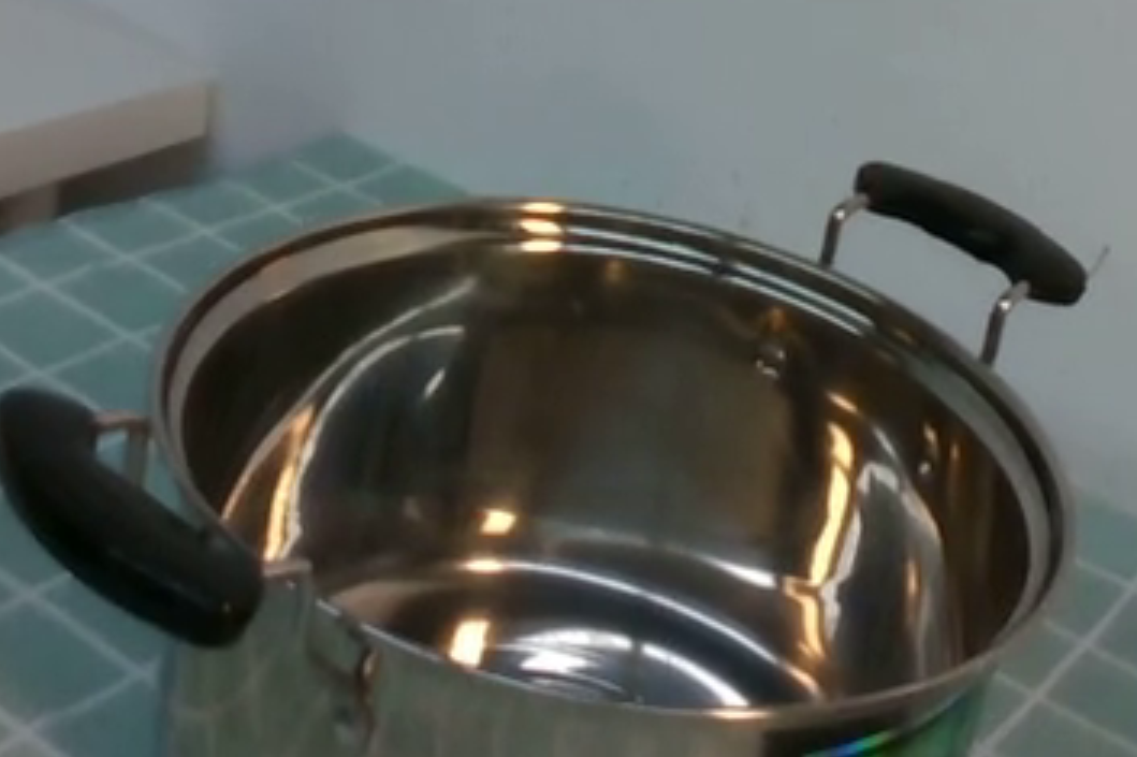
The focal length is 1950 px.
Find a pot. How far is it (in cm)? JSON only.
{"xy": [597, 542], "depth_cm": 60.2}
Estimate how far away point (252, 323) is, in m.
0.510
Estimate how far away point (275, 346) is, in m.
0.523
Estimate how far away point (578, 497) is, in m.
0.602
